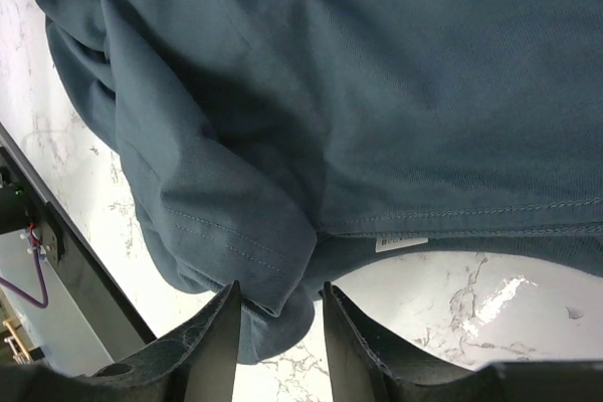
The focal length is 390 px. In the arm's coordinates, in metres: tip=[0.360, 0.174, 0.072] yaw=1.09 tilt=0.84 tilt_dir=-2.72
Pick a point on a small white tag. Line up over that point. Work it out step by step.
Small white tag: pixel (384, 243)
Going straight down, the gripper lands at: (306, 282)
Error right in the image ≈ 0.013 m
Error up in the image ≈ 0.008 m
Image right, in the arm's axes = (cos(yaw), sin(yaw)) = (cos(1.09), sin(1.09)) = (0.462, 0.887)
Image up, in the arm's axes = (-sin(yaw), cos(yaw)) = (-0.887, 0.462)
Move = error right × image right + error up × image up = 0.013 × (0.462, 0.887) + 0.008 × (-0.887, 0.462) = (-0.001, 0.015) m
New position = tip + move = (0.360, 0.174) + (-0.001, 0.015) = (0.359, 0.189) m
Length of the move = √((-0.001)² + 0.015²) = 0.015 m
Lined up before the move (within 0.02 m)? 0.015 < 0.02, so yes
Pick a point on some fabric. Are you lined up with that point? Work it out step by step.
Fabric: pixel (285, 133)
Going straight down, the gripper lands at: (306, 282)
Error right in the image ≈ -0.040 m
Error up in the image ≈ 0.053 m
Image right, in the arm's axes = (cos(yaw), sin(yaw)) = (cos(1.09), sin(1.09)) = (0.462, 0.887)
Image up, in the arm's axes = (-sin(yaw), cos(yaw)) = (-0.887, 0.462)
Move = error right × image right + error up × image up = -0.040 × (0.462, 0.887) + 0.053 × (-0.887, 0.462) = (-0.065, -0.011) m
New position = tip + move = (0.360, 0.174) + (-0.065, -0.011) = (0.295, 0.163) m
Length of the move = √((-0.065)² + (-0.011)²) = 0.066 m
Lined up (within 0.02 m)? 0.066 ≥ 0.02, so no
